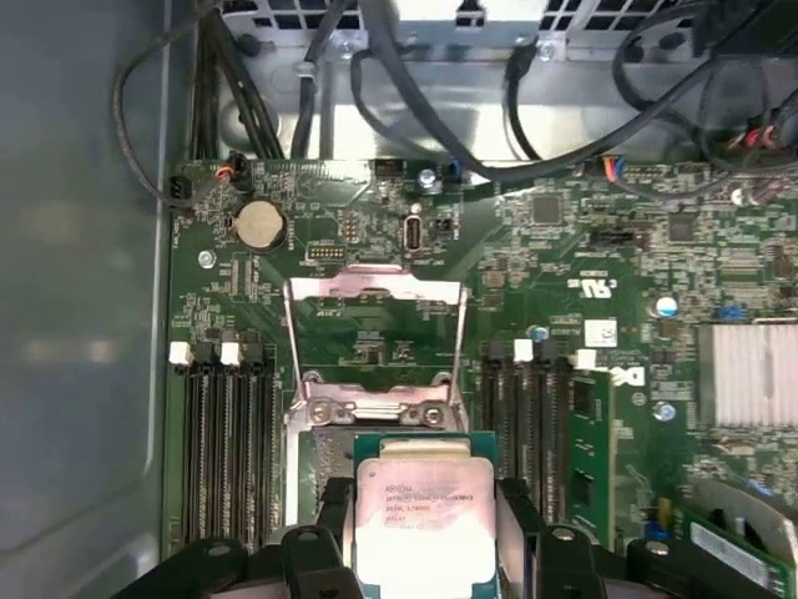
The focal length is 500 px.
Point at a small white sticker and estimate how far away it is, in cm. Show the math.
Pixel: (600, 331)
Edges: (585, 333), (616, 333)
Size in pixels = 616 - 585 = 31 px
Real size ~ 1.3 cm
Depth = focal length * real size / size in pixels = 500 * 1.3 / 31 = 21.0 cm
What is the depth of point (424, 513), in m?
0.151
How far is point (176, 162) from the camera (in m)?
0.217
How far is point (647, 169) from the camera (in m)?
0.214
